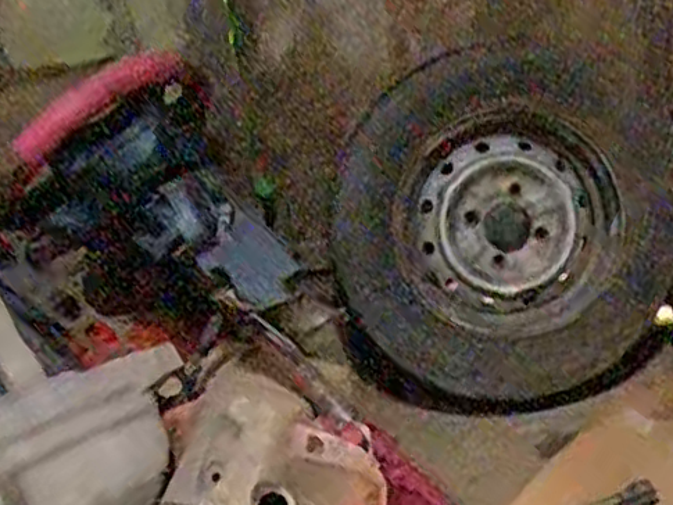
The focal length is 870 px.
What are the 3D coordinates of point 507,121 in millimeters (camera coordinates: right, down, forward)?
(259, -199, 1314)

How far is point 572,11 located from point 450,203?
1.147 feet

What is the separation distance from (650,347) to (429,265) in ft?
1.290

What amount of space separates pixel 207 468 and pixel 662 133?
898 millimetres

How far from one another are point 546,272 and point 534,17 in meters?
0.391

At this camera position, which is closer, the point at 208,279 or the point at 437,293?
the point at 208,279

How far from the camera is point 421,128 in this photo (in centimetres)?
126.3

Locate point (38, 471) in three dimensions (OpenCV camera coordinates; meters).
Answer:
(-0.314, 0.230, 0.926)

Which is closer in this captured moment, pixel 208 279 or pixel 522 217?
pixel 208 279

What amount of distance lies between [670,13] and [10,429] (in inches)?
44.41

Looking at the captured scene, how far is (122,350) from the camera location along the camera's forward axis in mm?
980

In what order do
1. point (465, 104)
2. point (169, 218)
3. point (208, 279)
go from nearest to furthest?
point (169, 218) → point (208, 279) → point (465, 104)

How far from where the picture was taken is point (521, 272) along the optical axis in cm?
134.7

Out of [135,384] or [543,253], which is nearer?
[135,384]

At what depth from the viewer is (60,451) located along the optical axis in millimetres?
934

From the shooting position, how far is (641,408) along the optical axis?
4.330ft

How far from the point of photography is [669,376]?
136.7cm

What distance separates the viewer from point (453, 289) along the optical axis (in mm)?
1337

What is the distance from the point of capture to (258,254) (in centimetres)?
111.7

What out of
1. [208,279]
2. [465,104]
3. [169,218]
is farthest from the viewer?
[465,104]

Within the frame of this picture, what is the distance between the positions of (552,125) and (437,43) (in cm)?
25.4

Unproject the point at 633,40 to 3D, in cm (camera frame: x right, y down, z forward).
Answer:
(46.8, -33.4, 136.3)

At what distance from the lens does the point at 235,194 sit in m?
1.011
